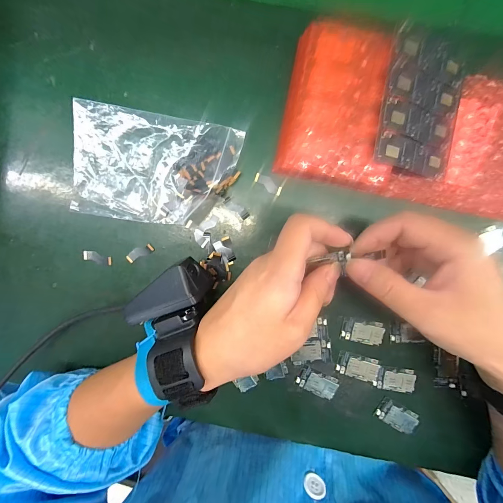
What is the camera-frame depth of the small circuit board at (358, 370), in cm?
25.7
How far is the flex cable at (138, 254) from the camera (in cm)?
25.9
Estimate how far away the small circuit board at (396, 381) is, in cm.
25.8
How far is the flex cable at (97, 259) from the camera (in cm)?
26.0
